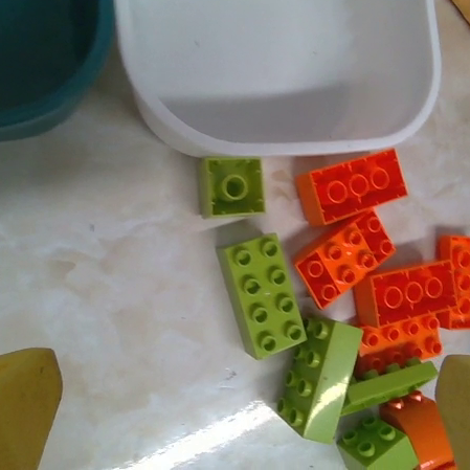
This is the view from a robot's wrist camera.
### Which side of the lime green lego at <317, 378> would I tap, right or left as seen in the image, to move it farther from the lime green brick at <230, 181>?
Left

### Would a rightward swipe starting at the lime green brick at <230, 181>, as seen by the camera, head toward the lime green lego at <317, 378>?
Yes

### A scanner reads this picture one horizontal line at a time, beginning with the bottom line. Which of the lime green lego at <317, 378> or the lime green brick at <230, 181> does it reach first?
The lime green lego

